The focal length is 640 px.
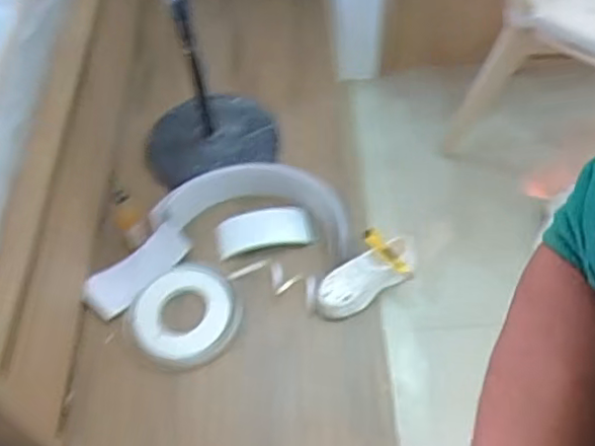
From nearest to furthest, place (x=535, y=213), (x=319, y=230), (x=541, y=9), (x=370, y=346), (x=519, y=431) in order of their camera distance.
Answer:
(x=519, y=431), (x=541, y=9), (x=370, y=346), (x=319, y=230), (x=535, y=213)

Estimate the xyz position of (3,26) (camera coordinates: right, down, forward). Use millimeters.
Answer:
(-585, -390, 1269)

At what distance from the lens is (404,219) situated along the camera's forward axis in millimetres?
1739

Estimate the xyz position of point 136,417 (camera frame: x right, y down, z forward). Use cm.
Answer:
(-33.1, 39.8, 130.9)

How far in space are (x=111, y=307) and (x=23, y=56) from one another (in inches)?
23.07

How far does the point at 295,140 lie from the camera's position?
6.055ft

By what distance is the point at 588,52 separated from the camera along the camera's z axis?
133.0cm

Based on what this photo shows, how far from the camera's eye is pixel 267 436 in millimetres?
1346

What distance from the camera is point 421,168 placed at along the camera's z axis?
1759 mm

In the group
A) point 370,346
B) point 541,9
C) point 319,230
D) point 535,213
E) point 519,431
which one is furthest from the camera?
point 535,213

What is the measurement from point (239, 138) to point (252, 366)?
0.693 m

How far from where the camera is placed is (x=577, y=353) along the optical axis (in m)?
0.319

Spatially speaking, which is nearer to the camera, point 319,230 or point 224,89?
point 319,230

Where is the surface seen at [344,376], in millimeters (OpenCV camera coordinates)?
(105, 343, 1428)

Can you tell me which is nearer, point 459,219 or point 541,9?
point 541,9

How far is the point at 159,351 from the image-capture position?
1421mm

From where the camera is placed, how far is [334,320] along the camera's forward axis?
147.3cm

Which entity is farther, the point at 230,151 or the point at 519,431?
the point at 230,151

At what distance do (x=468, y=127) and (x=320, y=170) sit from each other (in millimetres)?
418

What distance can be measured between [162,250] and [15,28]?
22.38 inches

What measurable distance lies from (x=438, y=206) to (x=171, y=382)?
84.7cm

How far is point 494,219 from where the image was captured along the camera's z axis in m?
1.744

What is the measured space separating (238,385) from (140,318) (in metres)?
0.276
